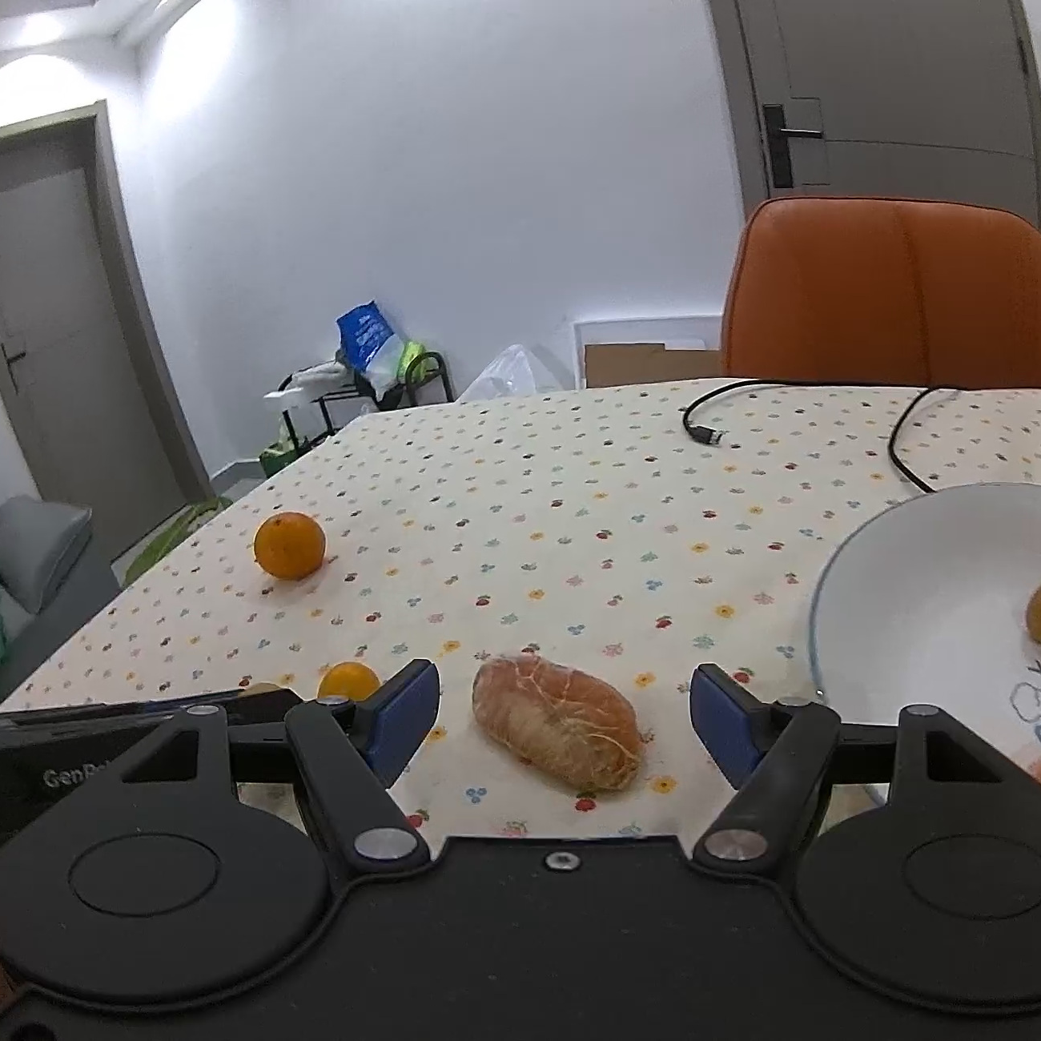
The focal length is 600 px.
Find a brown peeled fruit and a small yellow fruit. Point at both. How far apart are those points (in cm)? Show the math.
Brown peeled fruit: pixel (552, 713), depth ≈ 19.2 cm
Small yellow fruit: pixel (351, 681), depth ≈ 21.8 cm
Difference across the image ≈ 7.9 cm
Depth difference = 21.8 - 19.2 = 2.6 cm
Distance = √(difference across the image² + depth difference²) = √(7.9² + 2.6²) = 8.3 cm
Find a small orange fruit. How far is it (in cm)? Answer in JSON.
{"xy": [289, 544], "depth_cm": 31.4}
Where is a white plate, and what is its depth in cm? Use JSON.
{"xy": [921, 601], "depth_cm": 20.0}
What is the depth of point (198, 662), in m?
0.270
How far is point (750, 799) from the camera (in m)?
0.065
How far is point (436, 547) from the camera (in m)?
0.332
